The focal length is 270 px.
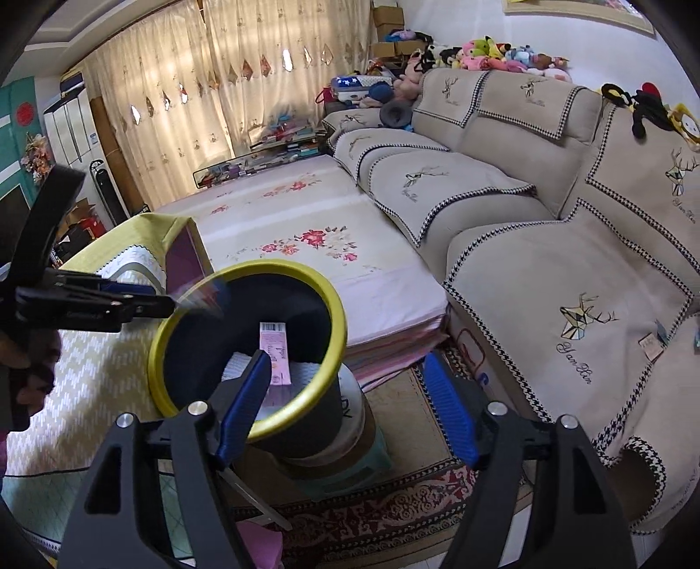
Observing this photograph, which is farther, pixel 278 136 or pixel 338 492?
pixel 278 136

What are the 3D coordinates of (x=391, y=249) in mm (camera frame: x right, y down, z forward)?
(183, -155, 1100)

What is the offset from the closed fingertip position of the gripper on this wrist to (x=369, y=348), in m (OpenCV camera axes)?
(0.067, 0.154, 0.699)

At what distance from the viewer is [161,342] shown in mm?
260

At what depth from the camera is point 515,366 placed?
497 mm

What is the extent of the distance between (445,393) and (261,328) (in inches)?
12.76

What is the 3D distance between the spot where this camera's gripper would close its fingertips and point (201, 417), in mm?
78

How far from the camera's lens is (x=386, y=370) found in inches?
34.83

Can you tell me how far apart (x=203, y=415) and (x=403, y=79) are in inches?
95.18

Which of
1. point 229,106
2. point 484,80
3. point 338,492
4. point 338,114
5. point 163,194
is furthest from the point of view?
point 163,194

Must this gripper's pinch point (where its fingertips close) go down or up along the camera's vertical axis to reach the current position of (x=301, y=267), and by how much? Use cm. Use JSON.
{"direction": "up", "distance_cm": 6.0}

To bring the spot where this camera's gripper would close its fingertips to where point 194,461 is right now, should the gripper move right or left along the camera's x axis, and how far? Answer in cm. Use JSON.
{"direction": "left", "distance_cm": 4.1}

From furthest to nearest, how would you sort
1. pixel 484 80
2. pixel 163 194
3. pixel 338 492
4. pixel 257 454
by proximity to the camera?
pixel 163 194, pixel 484 80, pixel 257 454, pixel 338 492

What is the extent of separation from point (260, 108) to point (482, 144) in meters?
2.179

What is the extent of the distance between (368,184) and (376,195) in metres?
0.148

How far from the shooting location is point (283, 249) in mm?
1197

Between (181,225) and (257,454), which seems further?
(257,454)

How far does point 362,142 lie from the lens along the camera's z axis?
4.719 feet

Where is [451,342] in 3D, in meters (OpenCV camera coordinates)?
(0.386, 0.204, 0.934)

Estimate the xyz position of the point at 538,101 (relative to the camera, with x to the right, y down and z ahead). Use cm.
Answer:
(82.9, -80.4, 72.3)

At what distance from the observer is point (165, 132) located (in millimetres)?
1921

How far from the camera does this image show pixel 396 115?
65.73 inches

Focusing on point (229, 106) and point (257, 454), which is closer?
point (257, 454)

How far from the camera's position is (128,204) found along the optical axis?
1940 mm

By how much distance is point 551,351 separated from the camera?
1.389ft

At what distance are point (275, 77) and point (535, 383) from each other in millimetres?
2935

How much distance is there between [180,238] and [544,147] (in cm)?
129.5
